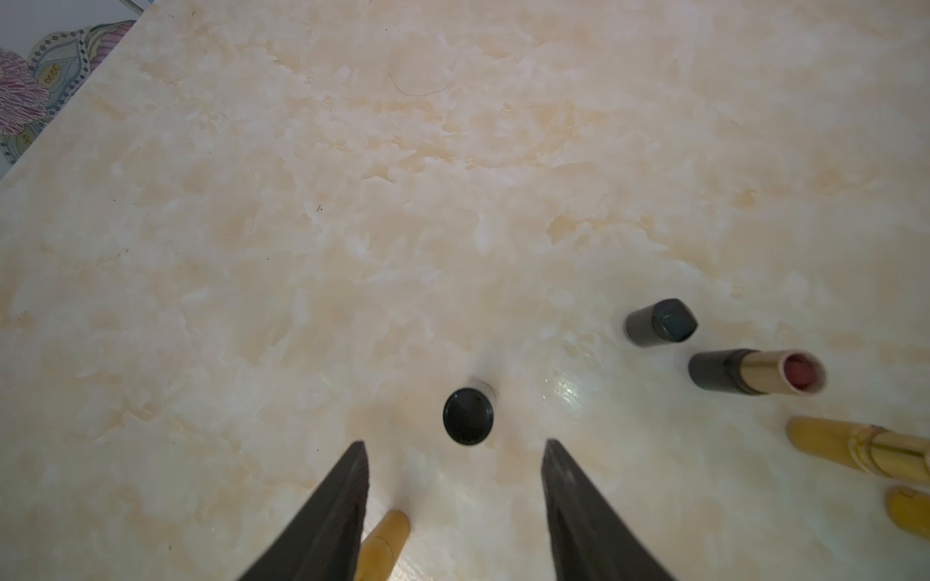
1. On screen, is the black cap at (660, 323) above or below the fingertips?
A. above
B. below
A. above
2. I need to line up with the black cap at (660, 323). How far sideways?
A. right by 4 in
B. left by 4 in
A. right by 4 in
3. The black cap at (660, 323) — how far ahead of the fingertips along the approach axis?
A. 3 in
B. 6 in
A. 3 in
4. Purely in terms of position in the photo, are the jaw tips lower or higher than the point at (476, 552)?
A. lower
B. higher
B. higher
